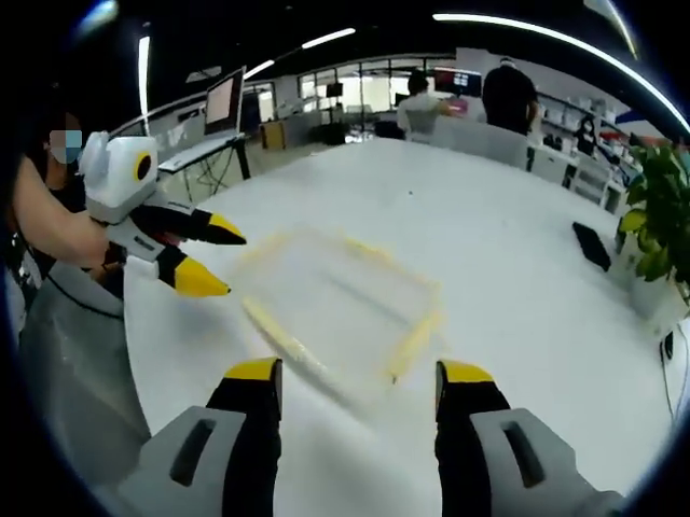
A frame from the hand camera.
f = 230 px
Is the spot at 372,117 more remote from the camera than the spot at 461,92? Reply YES or NO.
YES
Is the spot at 174,170 more remote from the camera than the spot at 287,170? Reply YES or NO.
NO
Is the spot at 385,219 more remote from the camera than the spot at 361,271? Reply YES or NO.
YES
How far does the camera sit from the spot at 424,366? A rough figure will do.
184 millimeters
Measure the straight-line distance from the spot at 461,92 to the spot at 287,170. A rough figure will do.
2990 millimeters
